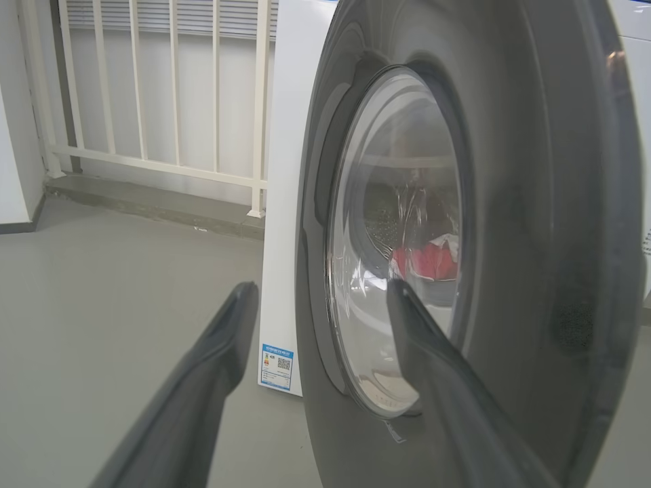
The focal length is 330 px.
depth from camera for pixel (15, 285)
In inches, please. 39.8 in
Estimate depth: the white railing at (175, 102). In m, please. 1.514 m
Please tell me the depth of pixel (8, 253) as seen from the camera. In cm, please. 119.2 cm
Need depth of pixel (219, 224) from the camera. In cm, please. 159.2 cm
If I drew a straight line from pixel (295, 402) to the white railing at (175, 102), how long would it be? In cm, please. 141.7 cm
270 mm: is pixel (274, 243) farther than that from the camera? yep
